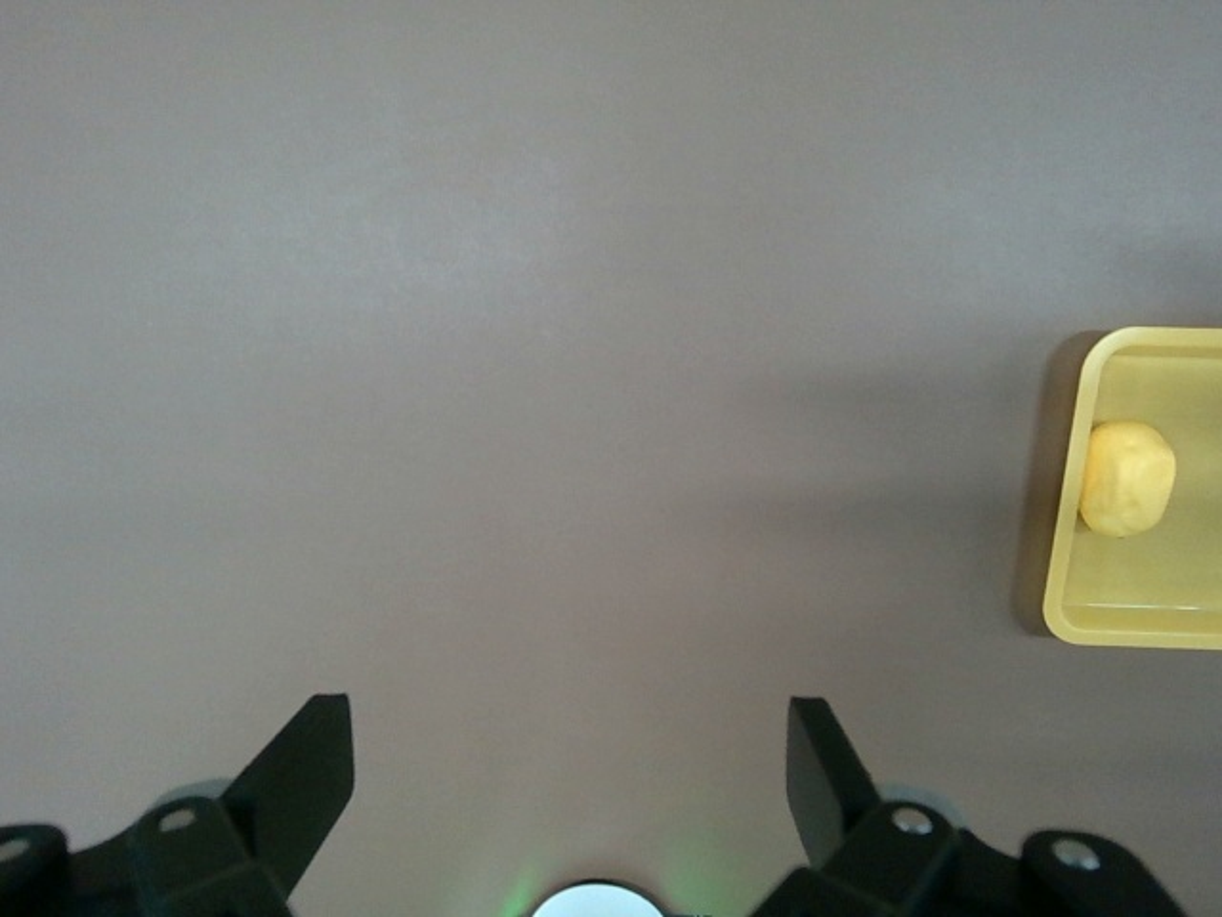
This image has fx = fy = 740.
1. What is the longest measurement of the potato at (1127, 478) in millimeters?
About 91mm, I think.
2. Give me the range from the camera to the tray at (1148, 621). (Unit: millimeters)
Roughly 616mm.
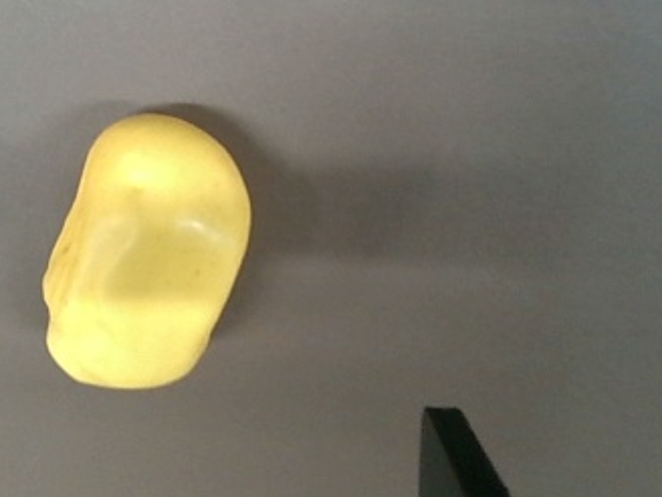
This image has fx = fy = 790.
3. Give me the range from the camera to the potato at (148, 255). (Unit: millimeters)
Roughly 218mm.
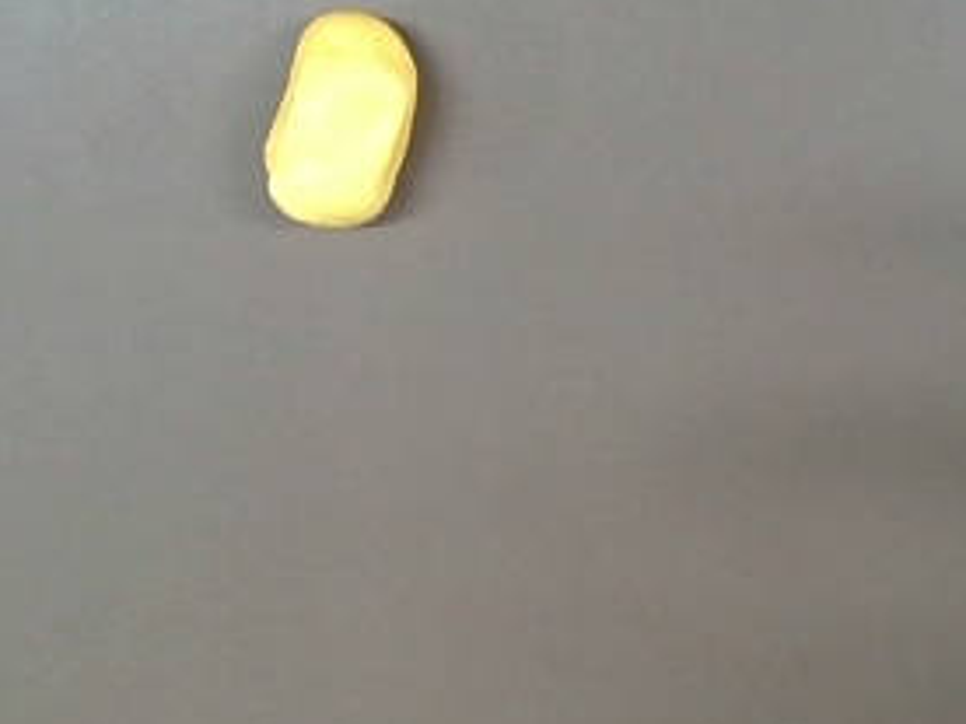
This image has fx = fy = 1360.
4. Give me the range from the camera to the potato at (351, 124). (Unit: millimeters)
Roughly 562mm.
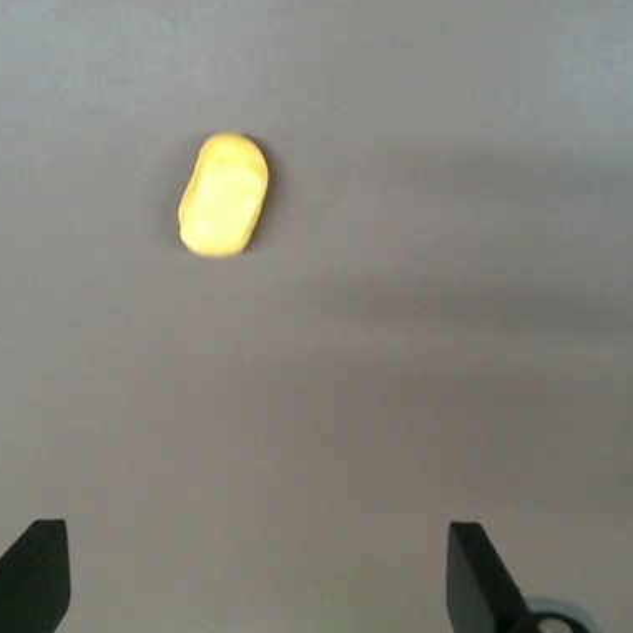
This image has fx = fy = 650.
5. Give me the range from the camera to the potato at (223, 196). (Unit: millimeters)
Roughly 459mm.
